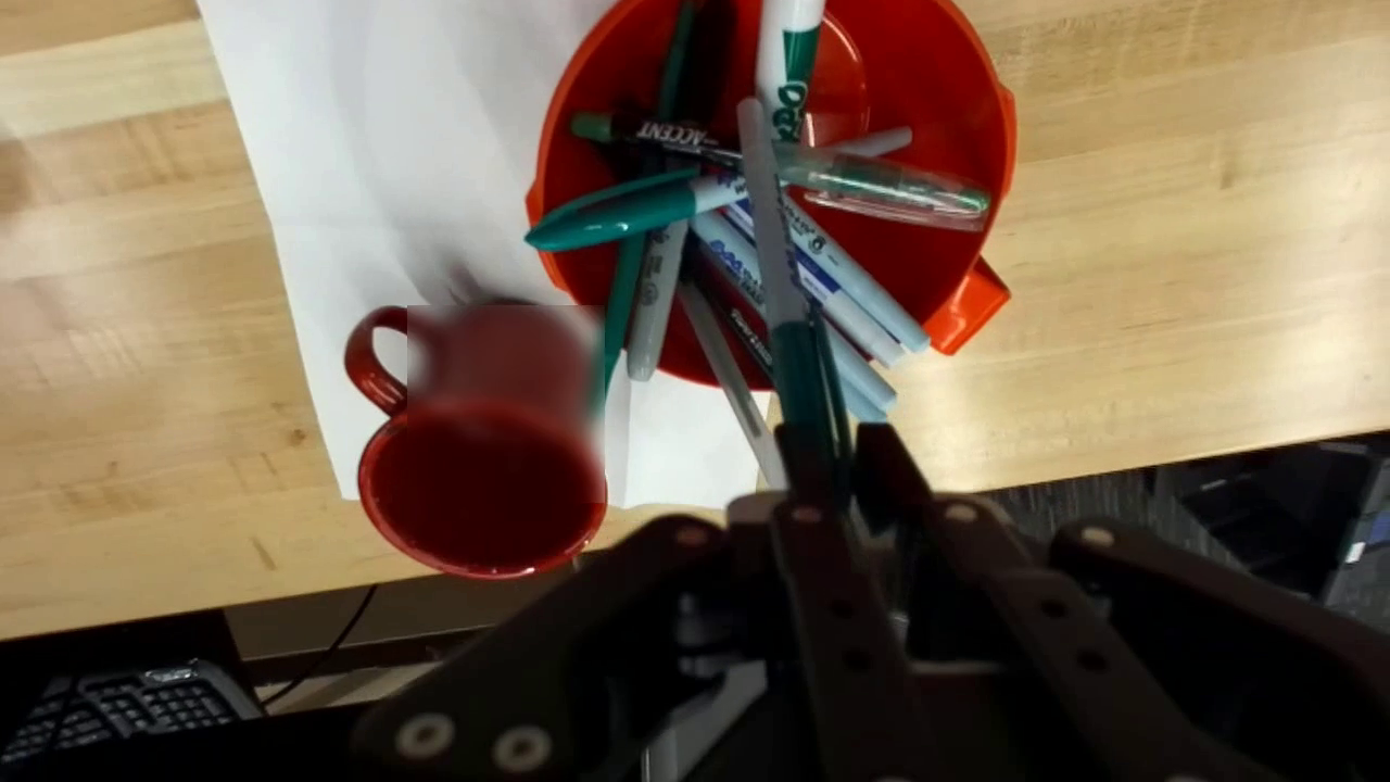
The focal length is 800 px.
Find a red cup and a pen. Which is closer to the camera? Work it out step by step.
Red cup: at (480, 474), depth ≈ 34.7 cm
Pen: at (697, 307), depth ≈ 26.8 cm
Compare the depths: 26.8 < 34.7
Closer to the camera: pen
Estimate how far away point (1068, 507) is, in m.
1.71
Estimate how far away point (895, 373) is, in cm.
37.1
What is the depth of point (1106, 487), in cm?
169.1
